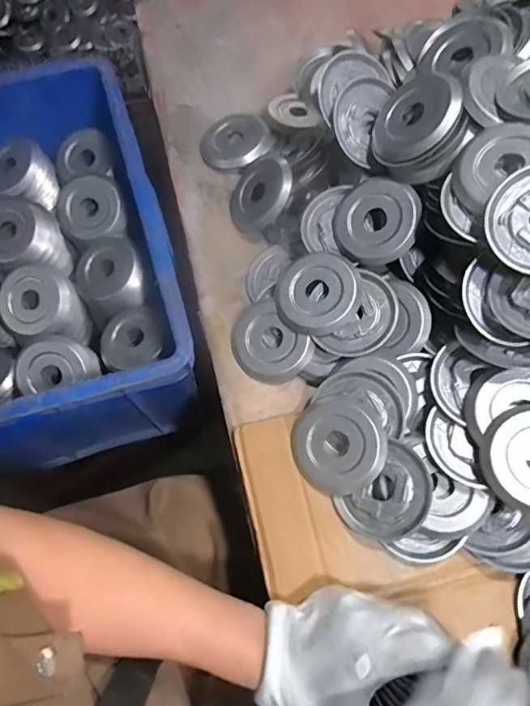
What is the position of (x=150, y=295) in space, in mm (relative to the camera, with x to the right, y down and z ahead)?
(-127, -63, 524)

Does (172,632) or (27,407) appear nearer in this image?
(172,632)

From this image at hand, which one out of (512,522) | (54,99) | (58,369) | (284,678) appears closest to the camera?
(284,678)

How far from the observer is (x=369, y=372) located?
0.44 m

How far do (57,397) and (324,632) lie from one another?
291 mm

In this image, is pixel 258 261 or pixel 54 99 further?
pixel 54 99

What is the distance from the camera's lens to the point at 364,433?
416mm

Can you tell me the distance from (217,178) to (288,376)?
0.27 metres

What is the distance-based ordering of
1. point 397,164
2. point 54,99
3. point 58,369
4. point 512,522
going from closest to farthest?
point 512,522
point 397,164
point 58,369
point 54,99

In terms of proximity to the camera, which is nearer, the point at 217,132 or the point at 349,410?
the point at 349,410

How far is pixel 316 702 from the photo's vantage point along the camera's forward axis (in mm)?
326

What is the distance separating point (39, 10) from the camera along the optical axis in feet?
4.15

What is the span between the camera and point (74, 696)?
25.7 centimetres

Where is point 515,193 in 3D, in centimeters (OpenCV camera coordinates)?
(20.0, -12.7, 37.6)

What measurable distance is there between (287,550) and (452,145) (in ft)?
1.28

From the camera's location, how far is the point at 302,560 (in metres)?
0.41

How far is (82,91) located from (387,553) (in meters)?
0.62

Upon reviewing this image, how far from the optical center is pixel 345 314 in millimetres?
451

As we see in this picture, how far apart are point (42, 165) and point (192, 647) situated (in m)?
0.56

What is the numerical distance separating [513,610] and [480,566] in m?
0.04

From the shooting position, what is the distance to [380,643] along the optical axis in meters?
0.32

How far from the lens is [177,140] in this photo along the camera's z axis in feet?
1.99

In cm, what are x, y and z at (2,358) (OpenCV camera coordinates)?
(-31.8, 0.6, 57.3)
